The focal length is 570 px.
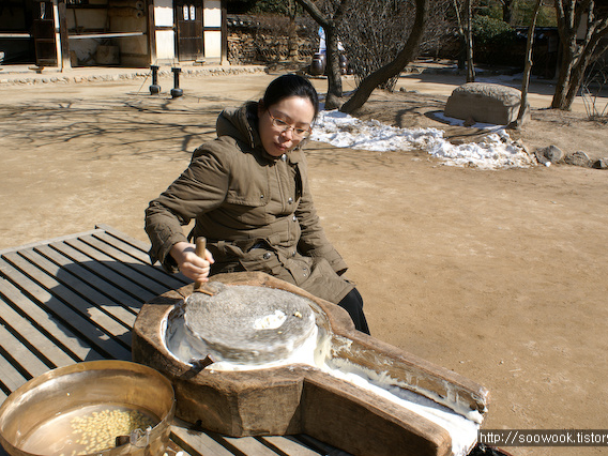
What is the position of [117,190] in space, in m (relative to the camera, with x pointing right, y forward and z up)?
(-1.80, 5.56, 0.37)

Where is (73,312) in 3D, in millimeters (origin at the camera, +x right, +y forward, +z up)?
(-1007, 2527, -367)

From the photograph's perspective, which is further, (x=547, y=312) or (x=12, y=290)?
(x=547, y=312)

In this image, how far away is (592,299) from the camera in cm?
357

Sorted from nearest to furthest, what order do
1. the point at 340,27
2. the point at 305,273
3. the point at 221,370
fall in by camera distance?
the point at 221,370 → the point at 305,273 → the point at 340,27

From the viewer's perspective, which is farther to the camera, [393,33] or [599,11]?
[599,11]

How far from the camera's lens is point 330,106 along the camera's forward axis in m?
10.3

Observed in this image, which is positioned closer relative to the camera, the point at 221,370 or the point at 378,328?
the point at 221,370

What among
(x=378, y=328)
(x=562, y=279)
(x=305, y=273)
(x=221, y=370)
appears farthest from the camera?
(x=562, y=279)

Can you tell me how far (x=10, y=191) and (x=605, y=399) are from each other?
512 centimetres

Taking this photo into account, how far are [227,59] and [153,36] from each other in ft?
9.99

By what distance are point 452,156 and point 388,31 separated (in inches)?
213

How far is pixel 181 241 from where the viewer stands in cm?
197

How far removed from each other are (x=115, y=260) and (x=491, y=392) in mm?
2047

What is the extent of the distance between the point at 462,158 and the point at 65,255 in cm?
545

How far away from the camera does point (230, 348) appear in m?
1.77

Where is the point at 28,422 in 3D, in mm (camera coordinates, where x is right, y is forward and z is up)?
(-810, 1703, -571)

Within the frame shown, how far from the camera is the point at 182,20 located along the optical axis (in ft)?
59.0

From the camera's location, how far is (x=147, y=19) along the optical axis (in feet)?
55.8

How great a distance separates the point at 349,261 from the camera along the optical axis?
408 centimetres

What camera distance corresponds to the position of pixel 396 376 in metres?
1.85

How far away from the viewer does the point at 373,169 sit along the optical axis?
22.4ft

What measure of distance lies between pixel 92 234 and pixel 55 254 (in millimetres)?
388
